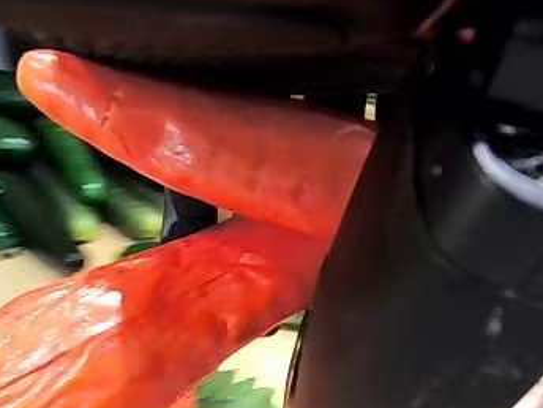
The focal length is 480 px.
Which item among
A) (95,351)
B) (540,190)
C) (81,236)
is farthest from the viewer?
(81,236)

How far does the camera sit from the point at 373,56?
0.063 metres

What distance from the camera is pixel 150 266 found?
0.084m

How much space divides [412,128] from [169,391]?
55mm

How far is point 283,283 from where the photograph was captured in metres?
0.084

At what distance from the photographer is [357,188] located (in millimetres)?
61

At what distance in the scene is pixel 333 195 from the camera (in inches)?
3.05

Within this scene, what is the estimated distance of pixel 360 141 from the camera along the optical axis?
2.97 inches

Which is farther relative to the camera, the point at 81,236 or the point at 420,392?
the point at 81,236

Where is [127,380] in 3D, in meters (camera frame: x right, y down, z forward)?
(-0.022, 0.027, 0.073)

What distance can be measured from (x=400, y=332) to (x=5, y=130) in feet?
1.595

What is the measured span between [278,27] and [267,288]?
0.143ft

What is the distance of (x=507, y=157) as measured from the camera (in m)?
0.049

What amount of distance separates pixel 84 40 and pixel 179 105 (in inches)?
0.83

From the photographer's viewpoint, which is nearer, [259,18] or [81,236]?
[259,18]

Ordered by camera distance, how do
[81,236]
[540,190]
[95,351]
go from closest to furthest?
[540,190], [95,351], [81,236]

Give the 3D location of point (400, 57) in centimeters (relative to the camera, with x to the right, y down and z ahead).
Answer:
(1.7, -1.9, 6.1)

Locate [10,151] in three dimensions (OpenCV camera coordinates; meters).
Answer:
(-0.237, -0.048, 0.447)

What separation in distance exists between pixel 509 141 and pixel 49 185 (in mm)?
451

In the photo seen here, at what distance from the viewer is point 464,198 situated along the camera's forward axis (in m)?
0.048

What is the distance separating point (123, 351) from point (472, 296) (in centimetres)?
5.1

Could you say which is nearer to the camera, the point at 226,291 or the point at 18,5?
the point at 18,5

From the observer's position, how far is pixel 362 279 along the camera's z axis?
0.062m
